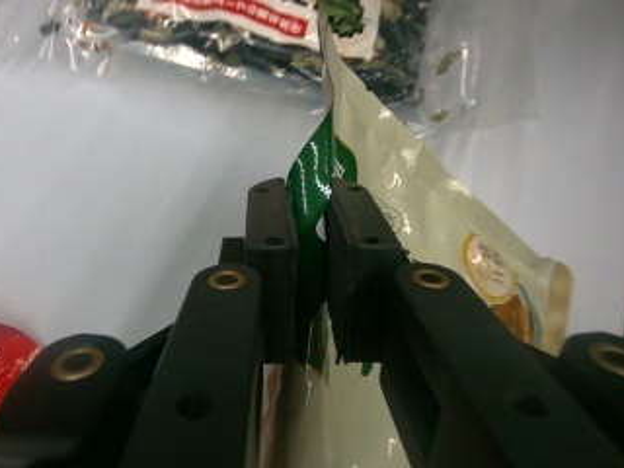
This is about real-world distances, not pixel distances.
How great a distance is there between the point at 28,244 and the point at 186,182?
0.231 feet

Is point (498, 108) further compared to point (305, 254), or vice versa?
point (498, 108)

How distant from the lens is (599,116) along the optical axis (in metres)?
0.250

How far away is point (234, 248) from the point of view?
0.328 ft

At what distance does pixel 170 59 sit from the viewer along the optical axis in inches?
7.71

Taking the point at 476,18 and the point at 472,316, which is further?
the point at 476,18

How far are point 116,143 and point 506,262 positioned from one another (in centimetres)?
17.5

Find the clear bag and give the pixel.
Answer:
[254, 30]

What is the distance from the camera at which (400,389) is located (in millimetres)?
77

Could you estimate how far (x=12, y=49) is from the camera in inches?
7.56

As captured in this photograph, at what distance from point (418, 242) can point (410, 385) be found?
3.39 inches

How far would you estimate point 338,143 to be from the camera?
0.409ft

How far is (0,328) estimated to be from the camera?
145mm

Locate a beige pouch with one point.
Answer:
[439, 234]

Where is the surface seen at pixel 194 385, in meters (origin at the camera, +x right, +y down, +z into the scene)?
(-0.015, 0.020, 0.054)

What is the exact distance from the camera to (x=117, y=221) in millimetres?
176

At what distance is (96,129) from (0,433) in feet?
0.565

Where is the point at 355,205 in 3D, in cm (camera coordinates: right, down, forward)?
(1.0, -0.7, 9.9)

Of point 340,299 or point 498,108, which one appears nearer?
point 340,299
